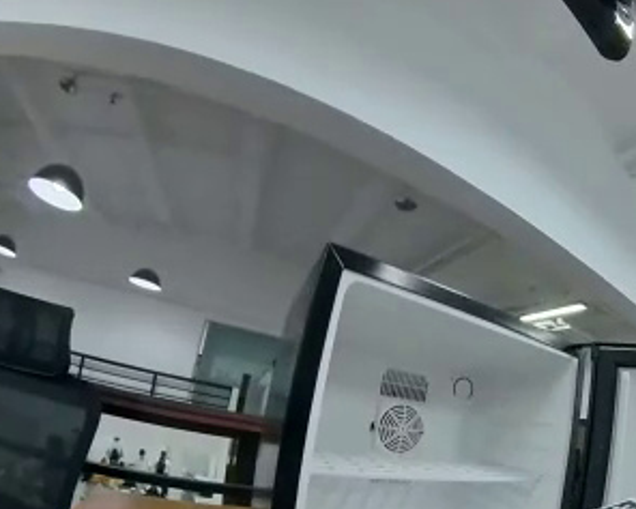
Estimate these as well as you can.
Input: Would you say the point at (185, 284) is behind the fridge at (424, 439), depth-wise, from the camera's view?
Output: Yes
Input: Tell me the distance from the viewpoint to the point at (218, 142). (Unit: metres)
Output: 3.100 m
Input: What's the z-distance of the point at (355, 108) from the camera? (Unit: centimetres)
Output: 139.9 cm
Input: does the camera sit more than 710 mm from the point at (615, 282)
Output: Yes
